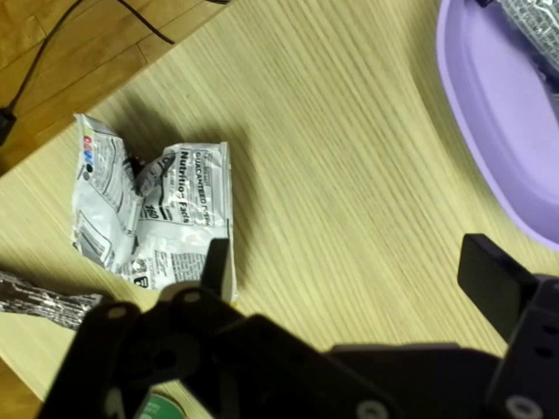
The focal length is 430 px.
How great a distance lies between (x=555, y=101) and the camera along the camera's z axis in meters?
0.22

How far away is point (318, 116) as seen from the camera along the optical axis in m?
0.25

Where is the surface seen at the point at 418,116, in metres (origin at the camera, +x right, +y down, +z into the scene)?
(0.076, -0.051, 0.237)

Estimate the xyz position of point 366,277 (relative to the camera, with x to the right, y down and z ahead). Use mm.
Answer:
(57, 45, 282)

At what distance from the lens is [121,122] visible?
0.886 ft

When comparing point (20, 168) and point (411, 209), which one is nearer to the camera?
point (411, 209)

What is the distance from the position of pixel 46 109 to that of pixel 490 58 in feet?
3.75

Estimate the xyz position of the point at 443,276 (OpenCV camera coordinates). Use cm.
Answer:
(10.3, 4.2, 27.2)

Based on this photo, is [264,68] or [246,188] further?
[246,188]

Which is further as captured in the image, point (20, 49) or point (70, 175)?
point (20, 49)

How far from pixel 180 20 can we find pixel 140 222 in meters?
0.81

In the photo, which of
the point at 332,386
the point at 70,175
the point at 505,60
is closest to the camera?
the point at 332,386

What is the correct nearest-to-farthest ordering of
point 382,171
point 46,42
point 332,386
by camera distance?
point 332,386 < point 382,171 < point 46,42

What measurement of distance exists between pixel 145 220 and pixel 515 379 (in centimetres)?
22.6

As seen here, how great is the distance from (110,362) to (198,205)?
0.538 ft

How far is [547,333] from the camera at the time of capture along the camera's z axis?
0.310 ft

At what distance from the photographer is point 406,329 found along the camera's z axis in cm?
29.2

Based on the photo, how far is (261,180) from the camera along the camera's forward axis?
0.880 ft

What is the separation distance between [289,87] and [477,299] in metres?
0.15

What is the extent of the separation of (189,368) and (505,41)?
21.0 cm

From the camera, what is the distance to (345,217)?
267mm

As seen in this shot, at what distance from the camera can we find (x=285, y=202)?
27.1 cm

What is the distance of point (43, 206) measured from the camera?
1.008 ft
